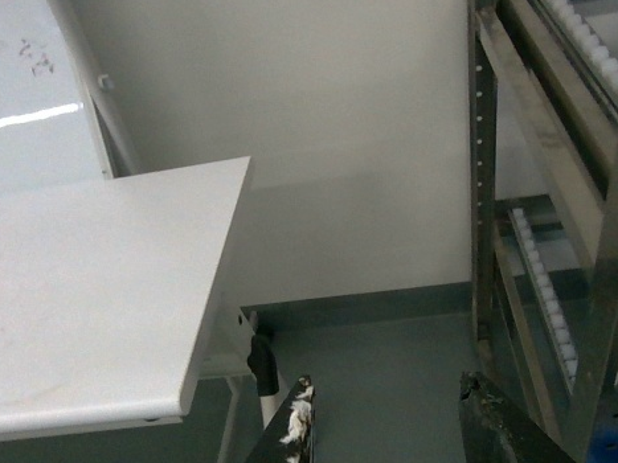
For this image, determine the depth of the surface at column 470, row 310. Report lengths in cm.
roughly 141.5 cm
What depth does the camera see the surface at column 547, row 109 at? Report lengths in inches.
roughly 25.1 in
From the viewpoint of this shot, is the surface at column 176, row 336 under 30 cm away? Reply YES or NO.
NO
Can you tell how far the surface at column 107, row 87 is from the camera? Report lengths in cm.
roughly 88.5 cm
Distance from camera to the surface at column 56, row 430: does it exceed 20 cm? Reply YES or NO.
YES
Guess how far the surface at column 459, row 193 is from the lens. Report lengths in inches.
roughly 48.8 in
